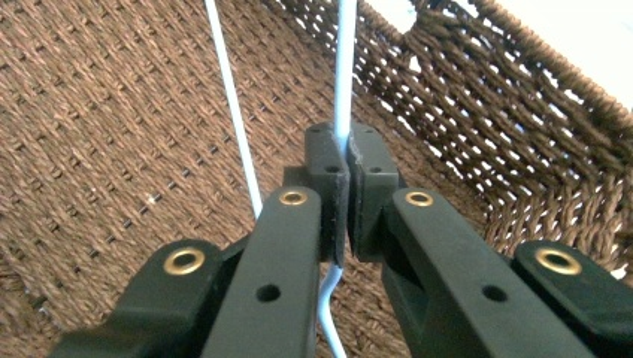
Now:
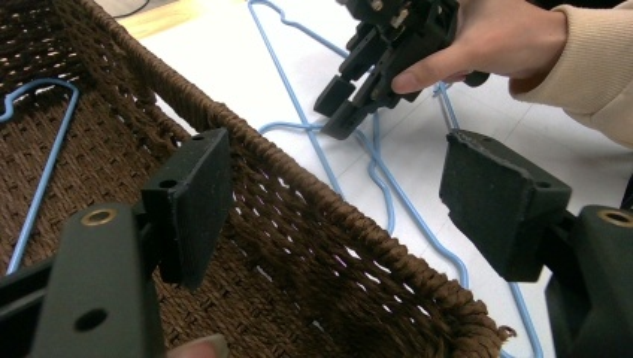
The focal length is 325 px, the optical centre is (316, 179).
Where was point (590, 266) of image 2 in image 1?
on the gripper
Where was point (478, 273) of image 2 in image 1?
hidden
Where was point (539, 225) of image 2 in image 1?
on the gripper
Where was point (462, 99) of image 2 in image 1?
out of view
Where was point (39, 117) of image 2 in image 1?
out of view
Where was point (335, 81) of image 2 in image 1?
out of view
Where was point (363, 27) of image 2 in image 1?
out of view
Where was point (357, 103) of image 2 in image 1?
out of view
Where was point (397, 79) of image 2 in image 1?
out of view
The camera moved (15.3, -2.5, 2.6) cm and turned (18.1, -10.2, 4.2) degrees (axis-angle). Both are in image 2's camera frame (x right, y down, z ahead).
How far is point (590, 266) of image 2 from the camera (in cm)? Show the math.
Match in image 1: it moves with the camera, so can't triangulate
Estimated depth: about 6.1 cm
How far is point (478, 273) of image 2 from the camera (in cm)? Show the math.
Match in image 1: hidden, so can't triangulate
Estimated depth: about 23.8 cm
